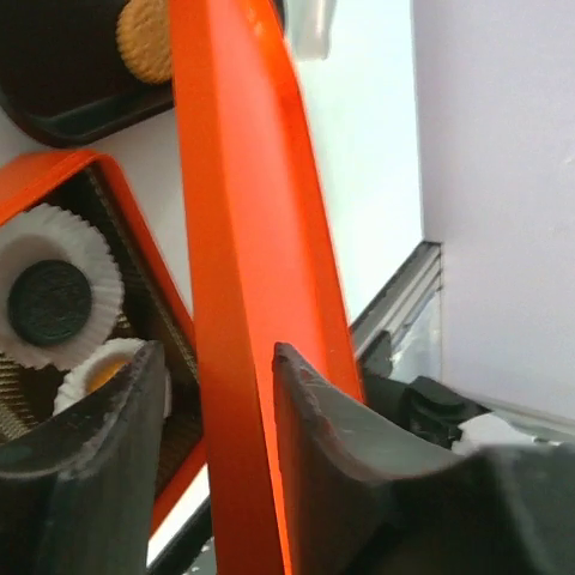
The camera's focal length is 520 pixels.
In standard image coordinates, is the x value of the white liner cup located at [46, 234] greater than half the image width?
No
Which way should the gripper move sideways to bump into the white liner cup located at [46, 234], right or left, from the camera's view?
Left
